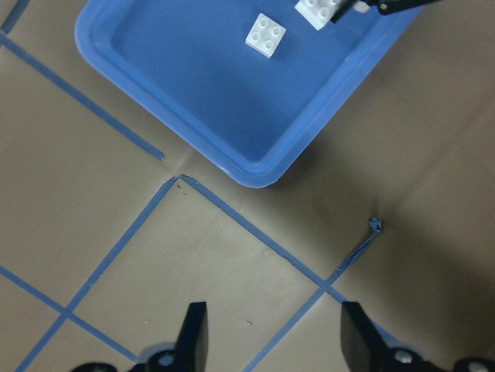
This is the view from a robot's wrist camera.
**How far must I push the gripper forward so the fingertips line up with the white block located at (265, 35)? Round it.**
roughly 24 centimeters

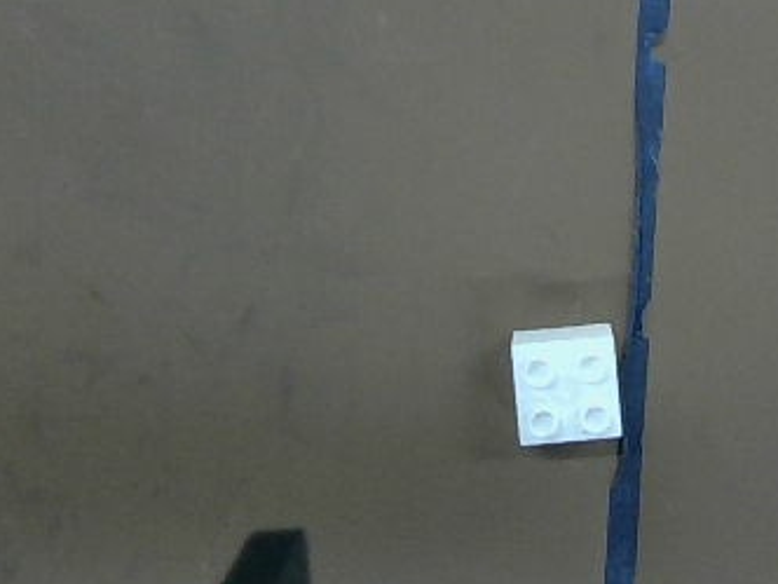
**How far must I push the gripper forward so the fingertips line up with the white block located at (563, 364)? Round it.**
roughly 18 centimeters

